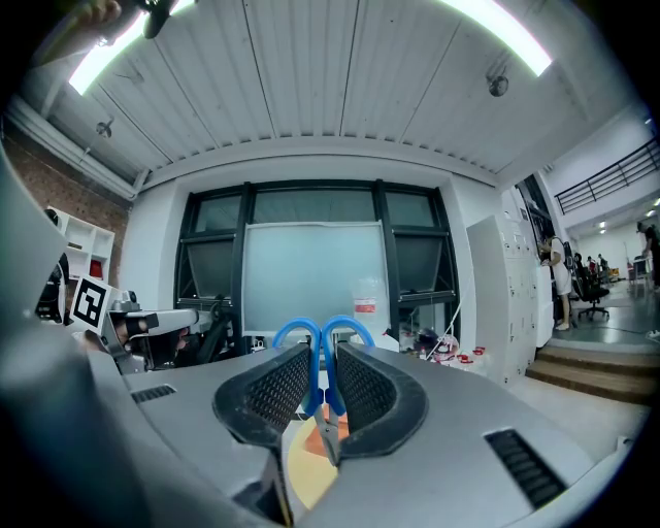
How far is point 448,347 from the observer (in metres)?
1.32

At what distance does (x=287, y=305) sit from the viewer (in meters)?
1.58

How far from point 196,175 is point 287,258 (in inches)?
59.77

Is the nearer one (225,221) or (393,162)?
(393,162)

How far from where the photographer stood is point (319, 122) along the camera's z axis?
1.24m

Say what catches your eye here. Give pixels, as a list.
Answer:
- scissors (317, 372)

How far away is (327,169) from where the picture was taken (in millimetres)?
1601

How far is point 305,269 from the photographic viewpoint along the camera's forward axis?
164.3cm

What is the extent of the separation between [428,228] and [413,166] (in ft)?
2.52

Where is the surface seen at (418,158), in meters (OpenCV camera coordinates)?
(1.065, -1.288, 1.488)

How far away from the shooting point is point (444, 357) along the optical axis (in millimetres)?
1290

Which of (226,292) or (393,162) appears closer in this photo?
(393,162)

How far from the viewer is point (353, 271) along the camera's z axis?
167.4 cm

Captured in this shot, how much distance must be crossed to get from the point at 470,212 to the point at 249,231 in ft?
8.86

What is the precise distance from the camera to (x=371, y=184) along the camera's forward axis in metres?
1.81

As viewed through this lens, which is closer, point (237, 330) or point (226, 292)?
point (237, 330)

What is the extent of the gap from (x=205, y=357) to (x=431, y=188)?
10.234 feet

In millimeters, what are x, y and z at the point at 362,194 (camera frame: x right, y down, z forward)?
(441, -936, 1894)
